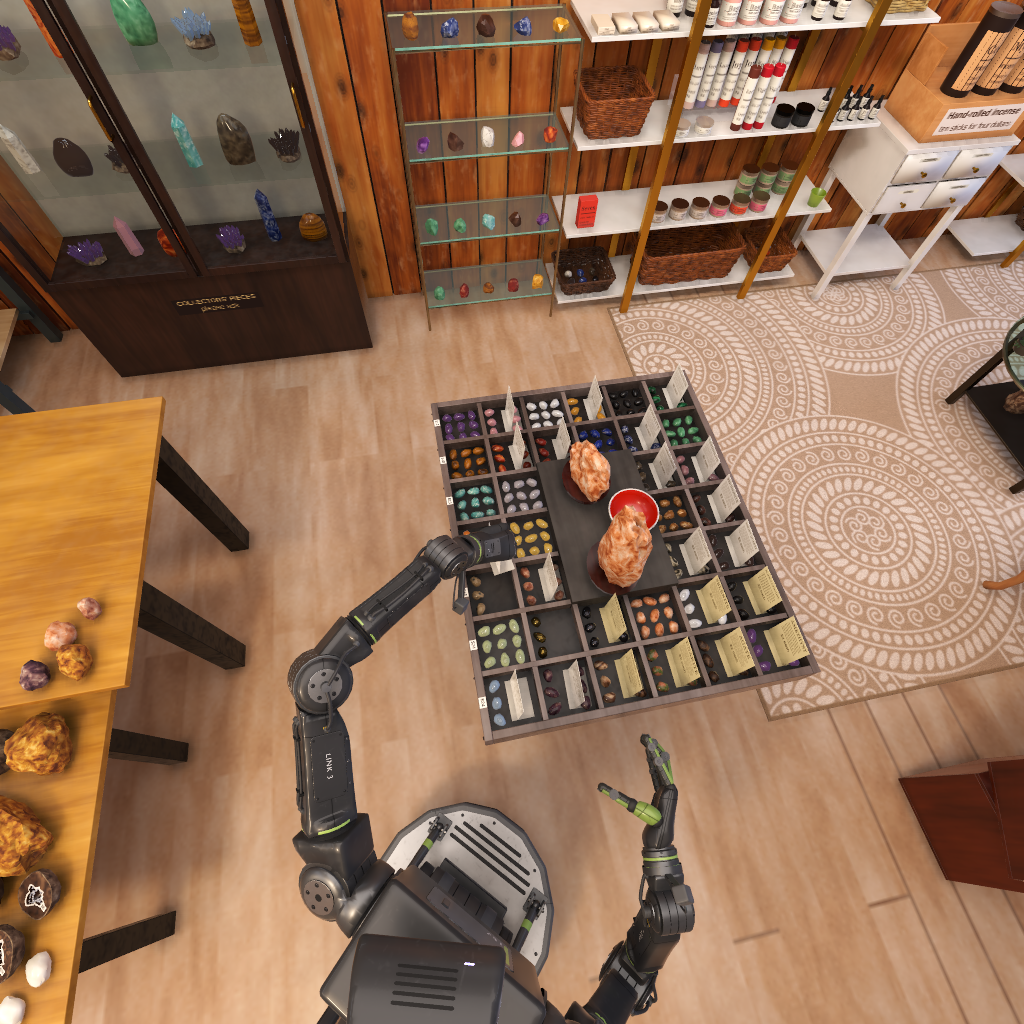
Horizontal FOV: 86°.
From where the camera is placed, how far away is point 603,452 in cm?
149.9

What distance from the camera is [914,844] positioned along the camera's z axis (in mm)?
1798

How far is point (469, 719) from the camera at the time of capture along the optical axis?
6.364 feet

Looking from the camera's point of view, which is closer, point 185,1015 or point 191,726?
point 185,1015

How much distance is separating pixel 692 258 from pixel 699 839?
257.0cm

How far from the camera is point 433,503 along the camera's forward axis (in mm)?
2349

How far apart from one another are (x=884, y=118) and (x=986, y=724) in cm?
257.8

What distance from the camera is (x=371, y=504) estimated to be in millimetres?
2338

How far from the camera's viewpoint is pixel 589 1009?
87.2 centimetres

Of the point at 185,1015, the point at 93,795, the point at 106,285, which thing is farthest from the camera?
the point at 106,285

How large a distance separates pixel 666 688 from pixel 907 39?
2.990 m

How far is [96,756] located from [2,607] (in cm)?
41.5

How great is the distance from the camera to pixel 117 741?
151.1cm

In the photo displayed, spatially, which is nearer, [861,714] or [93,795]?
[93,795]

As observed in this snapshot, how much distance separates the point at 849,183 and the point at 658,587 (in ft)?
8.526

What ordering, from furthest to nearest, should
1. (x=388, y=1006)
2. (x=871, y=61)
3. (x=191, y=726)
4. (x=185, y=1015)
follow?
(x=871, y=61)
(x=191, y=726)
(x=185, y=1015)
(x=388, y=1006)

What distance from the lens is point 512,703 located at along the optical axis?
3.907 ft

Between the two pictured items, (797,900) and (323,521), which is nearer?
(797,900)

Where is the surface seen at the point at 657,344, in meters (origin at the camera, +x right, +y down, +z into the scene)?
(0.757, -0.872, 2.828)

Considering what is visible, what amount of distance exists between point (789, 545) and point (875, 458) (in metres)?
0.685

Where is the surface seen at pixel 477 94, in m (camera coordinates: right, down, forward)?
(-0.140, -1.688, 2.198)

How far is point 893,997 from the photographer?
1610 mm

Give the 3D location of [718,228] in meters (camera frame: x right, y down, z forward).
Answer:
(1.110, -1.523, 2.921)
